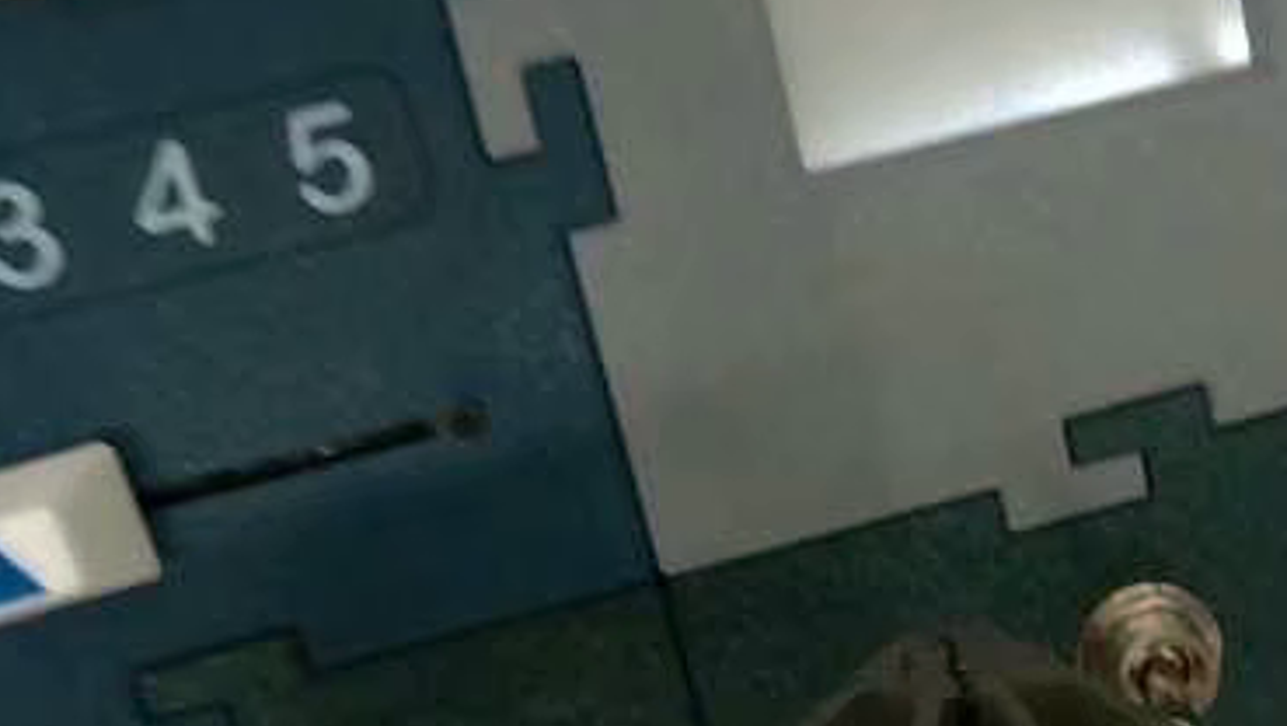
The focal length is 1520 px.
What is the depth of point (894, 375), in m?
0.160
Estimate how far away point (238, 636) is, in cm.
15.4
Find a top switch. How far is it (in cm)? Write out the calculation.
Pixel: (1152, 636)
Edges: (1090, 615), (1223, 677)
Apparent size = √((1223 − 1090)² + (677 − 615)²) = 147 px
Real size ≈ 1.7 cm
Distance from the camera = focal length × real size / apparent size = 1520 × 1.7 / 147 = 17.6 cm
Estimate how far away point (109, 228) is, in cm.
14.4
